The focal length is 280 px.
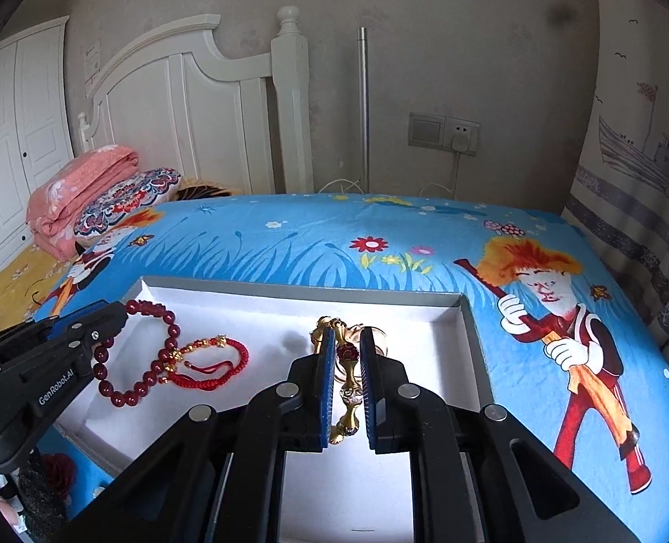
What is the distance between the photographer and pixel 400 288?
248mm

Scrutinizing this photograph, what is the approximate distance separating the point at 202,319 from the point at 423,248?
9.22 inches

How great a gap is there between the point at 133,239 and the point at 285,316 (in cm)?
30.9

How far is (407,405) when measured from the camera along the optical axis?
2.83 inches

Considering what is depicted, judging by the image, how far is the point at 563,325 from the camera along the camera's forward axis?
0.627 ft

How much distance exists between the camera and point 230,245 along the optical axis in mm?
321

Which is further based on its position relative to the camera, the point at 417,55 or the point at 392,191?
the point at 392,191

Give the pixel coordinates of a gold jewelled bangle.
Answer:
(347,377)

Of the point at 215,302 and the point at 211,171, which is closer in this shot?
the point at 215,302

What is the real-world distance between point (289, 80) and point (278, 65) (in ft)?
0.18

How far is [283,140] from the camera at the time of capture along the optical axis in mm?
672

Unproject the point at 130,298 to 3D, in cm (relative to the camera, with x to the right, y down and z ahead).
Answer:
(-19.1, 2.5, 21.1)

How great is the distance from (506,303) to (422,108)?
0.55 metres

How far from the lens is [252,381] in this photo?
0.17 metres

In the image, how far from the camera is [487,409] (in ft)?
0.21

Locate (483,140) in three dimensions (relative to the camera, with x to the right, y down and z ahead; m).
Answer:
(0.359, -0.320, 0.557)

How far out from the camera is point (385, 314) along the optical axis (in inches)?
8.13

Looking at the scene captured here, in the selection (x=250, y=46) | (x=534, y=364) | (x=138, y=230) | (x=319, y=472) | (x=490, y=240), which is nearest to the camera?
(x=319, y=472)
